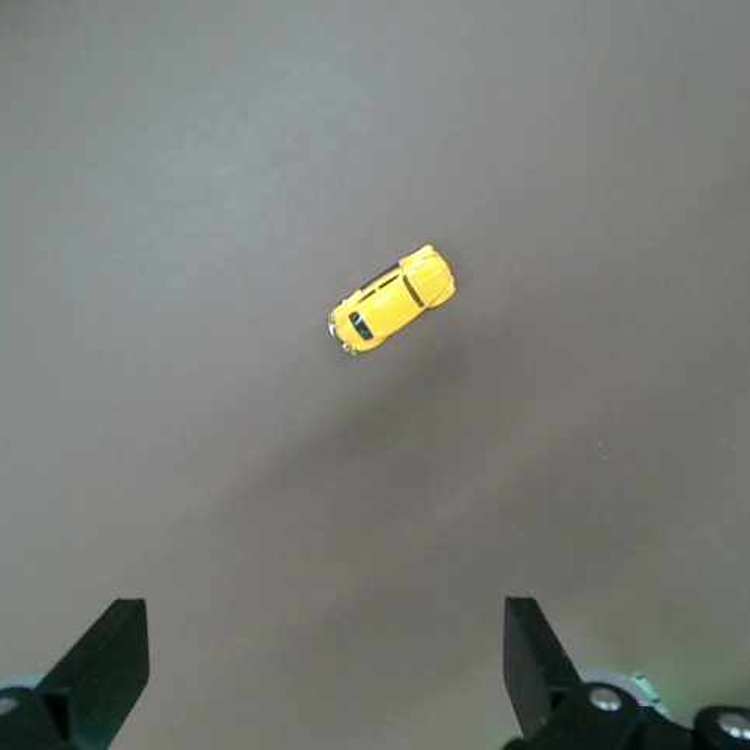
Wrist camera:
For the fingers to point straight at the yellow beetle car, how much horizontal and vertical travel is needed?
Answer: 5.1 cm right, 11.1 cm up
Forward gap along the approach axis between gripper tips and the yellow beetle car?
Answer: 33.3 cm
